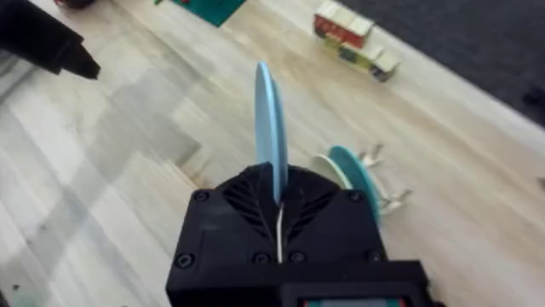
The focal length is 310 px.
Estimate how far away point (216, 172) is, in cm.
47.4
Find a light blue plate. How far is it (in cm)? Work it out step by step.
Location: (349, 163)
Endpoints: (335, 146), (378, 205)
Apparent size = sqrt((378 - 335)^2 + (205 - 146)^2) = 73 px
Real size ≈ 8.7 cm
Depth = focal length * real size / apparent size = 310 * 8.7 / 73 = 36.9 cm
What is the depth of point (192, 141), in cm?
49.8
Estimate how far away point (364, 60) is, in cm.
49.9
